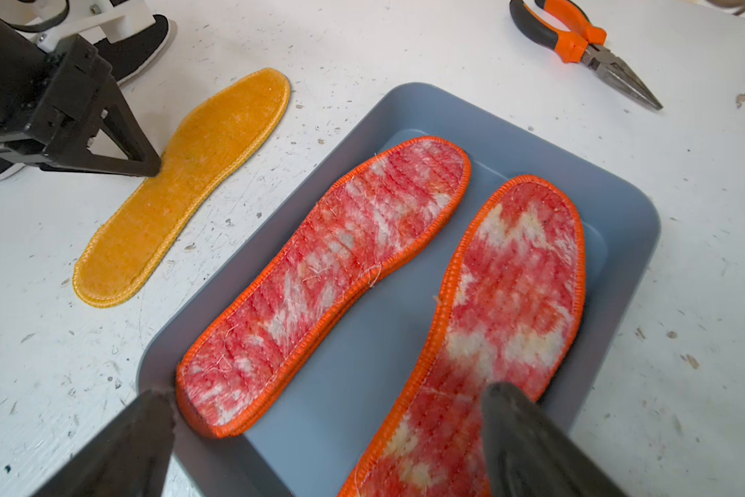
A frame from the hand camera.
The orange-yellow insole @ (231, 123) sits toward which compass direction, west or east, if this photo was taken with the camera level and looking south?
Answer:
east
To guide a person at the camera from the red-speckled insole @ (388, 207) to the orange-yellow insole @ (231, 123), do I say go right or left?
Answer:
left
If you cropped rows off the bottom of the photo one at a time, which of the orange-yellow insole @ (231, 123) or the red-speckled insole @ (388, 207) would disappear first?
Answer:
the red-speckled insole
